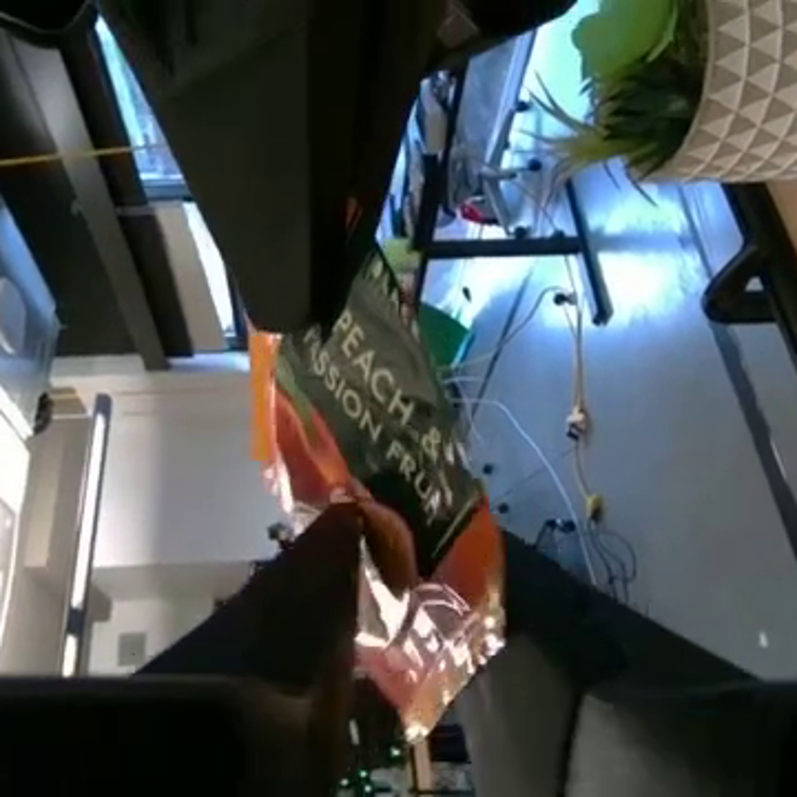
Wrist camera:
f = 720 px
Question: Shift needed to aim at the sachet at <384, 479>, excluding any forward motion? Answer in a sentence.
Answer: Move 3 mm to the left and 11 mm up to align with the sachet at <384, 479>.

